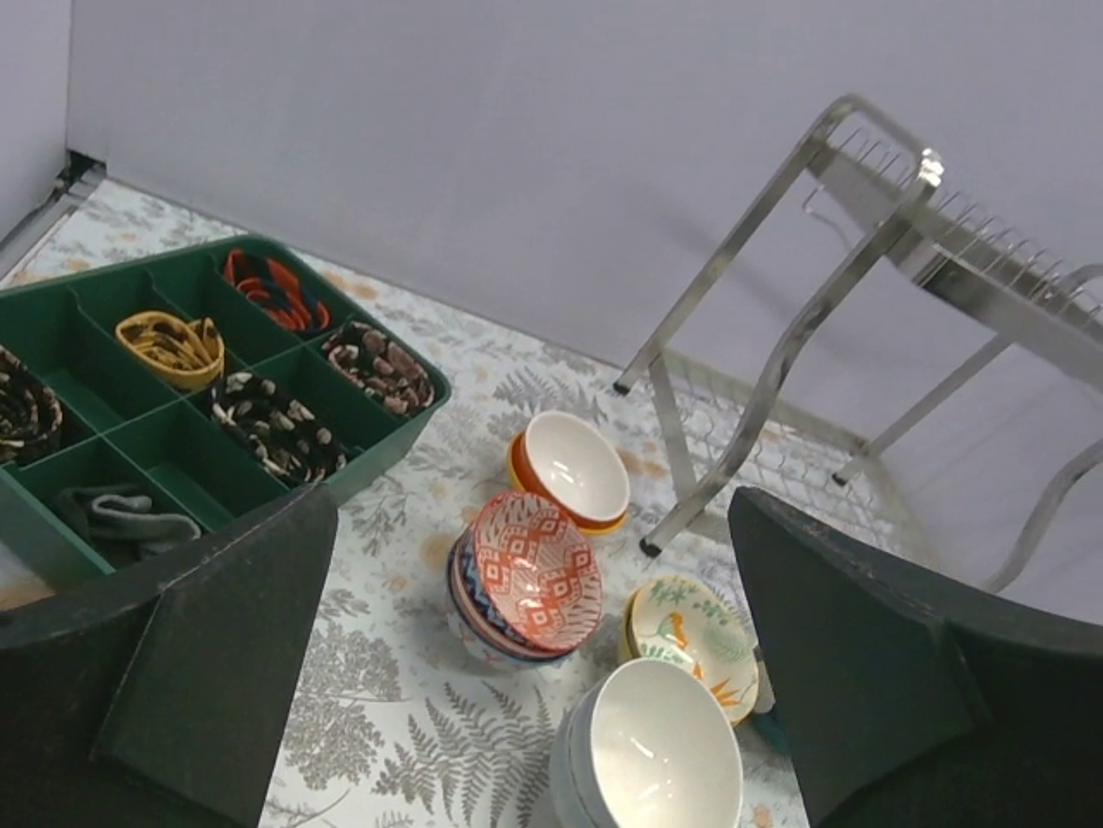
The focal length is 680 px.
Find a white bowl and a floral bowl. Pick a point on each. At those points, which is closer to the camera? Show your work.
White bowl: at (576, 464), depth ≈ 65.6 cm
Floral bowl: at (683, 625), depth ≈ 58.2 cm
Compare the depths: 58.2 < 65.6
Answer: floral bowl
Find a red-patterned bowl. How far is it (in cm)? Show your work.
Location: (538, 577)
Opposite edges: (478, 518), (592, 632)
Span in the image = √((592 − 478)² + (632 − 518)²) = 161 px
True span ≈ 11.5 cm
Distance = focal length × true span / span in the image = 680 × 11.5 / 161 = 48.6 cm
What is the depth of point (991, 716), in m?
0.065
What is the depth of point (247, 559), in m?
0.105
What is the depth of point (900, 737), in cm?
8.1
